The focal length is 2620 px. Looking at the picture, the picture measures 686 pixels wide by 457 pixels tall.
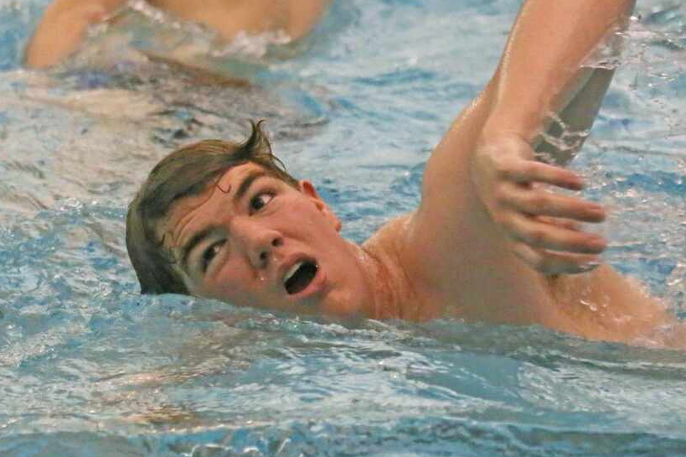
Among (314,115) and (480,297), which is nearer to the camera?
(480,297)

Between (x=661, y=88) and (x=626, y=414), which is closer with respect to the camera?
(x=626, y=414)

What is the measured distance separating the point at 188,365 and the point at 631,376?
2.66ft

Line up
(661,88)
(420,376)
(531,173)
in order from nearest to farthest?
(531,173)
(420,376)
(661,88)

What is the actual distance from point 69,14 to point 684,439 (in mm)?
5742

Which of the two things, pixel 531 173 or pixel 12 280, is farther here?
pixel 12 280

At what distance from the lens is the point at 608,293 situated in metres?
5.27

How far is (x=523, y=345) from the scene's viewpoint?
4750 mm

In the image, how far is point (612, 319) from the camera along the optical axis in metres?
5.16

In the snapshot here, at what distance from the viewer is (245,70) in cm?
926

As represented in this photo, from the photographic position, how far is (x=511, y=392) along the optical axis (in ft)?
14.2

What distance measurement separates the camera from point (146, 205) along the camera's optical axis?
205 inches

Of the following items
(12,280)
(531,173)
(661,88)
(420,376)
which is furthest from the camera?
(661,88)

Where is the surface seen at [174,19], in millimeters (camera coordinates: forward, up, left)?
(9562, 760, 614)

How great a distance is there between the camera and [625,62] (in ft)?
14.8

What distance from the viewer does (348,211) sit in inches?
291

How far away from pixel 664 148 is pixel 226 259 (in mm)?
2987

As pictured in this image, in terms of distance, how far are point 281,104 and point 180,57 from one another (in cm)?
51

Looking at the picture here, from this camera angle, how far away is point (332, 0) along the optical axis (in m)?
10.9

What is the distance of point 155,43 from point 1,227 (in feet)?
8.74

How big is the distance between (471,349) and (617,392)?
1.57 feet

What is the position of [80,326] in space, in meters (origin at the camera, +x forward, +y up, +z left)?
(5.41, -0.20, 0.54)

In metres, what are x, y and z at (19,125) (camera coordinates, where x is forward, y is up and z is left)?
(8.23, 0.32, 1.01)
